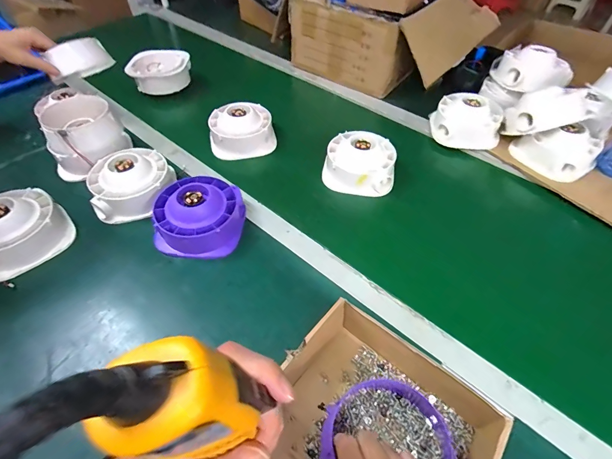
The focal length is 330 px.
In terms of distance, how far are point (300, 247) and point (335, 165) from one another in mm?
178

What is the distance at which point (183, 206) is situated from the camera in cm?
50.0

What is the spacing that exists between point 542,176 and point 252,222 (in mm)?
561

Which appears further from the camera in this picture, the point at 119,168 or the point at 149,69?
the point at 149,69

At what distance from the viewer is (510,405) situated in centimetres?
39.1

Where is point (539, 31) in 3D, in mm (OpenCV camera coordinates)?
(1102, -932, 1560)

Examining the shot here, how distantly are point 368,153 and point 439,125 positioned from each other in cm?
21.4

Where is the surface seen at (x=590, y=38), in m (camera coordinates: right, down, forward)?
(1.434, -0.963, 1.666)

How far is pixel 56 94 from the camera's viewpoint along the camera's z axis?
0.69m

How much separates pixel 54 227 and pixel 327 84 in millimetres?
656

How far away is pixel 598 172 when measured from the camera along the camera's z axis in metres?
0.66

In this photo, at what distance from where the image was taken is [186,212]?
1.631 feet

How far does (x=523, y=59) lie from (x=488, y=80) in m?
0.08

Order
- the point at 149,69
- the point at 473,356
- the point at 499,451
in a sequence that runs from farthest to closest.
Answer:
the point at 149,69 > the point at 473,356 > the point at 499,451

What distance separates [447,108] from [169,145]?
59.3 cm

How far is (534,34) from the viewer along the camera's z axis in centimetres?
157.2

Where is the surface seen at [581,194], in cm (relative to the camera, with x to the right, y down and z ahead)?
(51.5, -6.5, 61.8)

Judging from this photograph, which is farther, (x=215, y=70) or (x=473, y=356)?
(x=215, y=70)

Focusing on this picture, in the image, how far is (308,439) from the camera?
35.9 centimetres

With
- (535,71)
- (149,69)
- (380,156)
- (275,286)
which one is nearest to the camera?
(275,286)

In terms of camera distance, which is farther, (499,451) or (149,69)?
(149,69)

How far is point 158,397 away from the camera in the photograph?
9.7 centimetres

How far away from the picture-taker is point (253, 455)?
155 millimetres
